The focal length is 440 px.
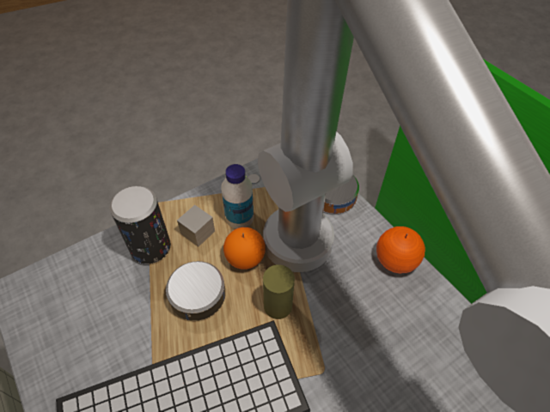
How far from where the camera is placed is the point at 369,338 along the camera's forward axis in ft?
2.084

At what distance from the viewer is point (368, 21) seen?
11.93 inches

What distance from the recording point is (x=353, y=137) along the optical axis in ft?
6.085

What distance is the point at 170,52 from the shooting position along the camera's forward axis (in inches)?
87.62

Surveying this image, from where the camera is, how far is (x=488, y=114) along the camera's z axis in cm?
27.1

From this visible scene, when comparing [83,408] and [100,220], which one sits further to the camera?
[100,220]

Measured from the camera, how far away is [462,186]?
276 mm

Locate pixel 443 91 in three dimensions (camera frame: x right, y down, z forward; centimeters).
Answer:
(10.5, -7.2, 27.7)

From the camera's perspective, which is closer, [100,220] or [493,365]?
[493,365]

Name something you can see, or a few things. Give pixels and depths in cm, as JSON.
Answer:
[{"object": "can", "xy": [196, 290], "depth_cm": 63.9}, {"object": "cube", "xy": [196, 225], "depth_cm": 70.3}, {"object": "cylinder", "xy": [278, 291], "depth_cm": 58.4}]

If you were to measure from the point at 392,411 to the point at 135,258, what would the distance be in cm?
43.4

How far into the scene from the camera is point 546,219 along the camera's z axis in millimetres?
258

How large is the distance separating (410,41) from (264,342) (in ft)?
1.490

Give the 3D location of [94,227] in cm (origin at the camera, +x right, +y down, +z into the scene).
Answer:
(-63.7, 7.8, 156.1)

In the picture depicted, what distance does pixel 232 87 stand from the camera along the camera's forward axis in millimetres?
2058

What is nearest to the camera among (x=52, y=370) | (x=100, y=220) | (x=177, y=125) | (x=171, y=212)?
(x=52, y=370)

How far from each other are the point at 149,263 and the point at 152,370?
0.572ft

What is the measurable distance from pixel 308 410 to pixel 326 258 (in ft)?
0.749
